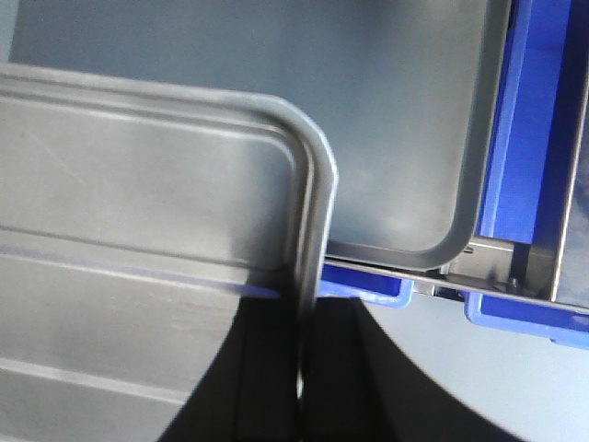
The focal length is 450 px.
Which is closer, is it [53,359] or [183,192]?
[183,192]

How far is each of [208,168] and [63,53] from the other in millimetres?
298

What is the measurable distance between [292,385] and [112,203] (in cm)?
8.8

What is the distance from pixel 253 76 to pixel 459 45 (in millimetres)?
145

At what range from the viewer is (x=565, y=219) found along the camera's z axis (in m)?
0.269

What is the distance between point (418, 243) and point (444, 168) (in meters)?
0.054

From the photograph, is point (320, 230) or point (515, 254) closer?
point (320, 230)

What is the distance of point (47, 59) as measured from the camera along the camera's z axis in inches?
14.33

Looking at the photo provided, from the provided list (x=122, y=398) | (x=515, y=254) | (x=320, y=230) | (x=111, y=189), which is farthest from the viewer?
(x=515, y=254)

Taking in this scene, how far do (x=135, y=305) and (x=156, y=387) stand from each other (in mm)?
32

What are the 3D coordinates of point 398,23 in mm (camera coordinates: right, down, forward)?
(72, -128, 320)

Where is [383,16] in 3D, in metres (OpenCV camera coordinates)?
(0.062, -0.134, 0.322)

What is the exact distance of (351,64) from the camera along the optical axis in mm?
323

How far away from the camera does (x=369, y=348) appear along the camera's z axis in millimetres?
88

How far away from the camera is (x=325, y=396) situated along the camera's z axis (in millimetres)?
79

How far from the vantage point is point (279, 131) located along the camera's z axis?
125 mm

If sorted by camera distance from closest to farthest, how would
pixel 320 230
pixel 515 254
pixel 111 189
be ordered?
pixel 320 230
pixel 111 189
pixel 515 254

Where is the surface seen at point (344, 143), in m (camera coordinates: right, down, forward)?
(0.035, -0.045, 0.322)

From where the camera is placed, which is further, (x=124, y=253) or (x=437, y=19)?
(x=437, y=19)

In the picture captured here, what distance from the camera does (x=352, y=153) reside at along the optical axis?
0.320 meters

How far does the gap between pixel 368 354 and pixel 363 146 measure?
0.246m

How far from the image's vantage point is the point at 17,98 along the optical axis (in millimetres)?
138

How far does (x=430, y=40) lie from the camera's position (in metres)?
0.317
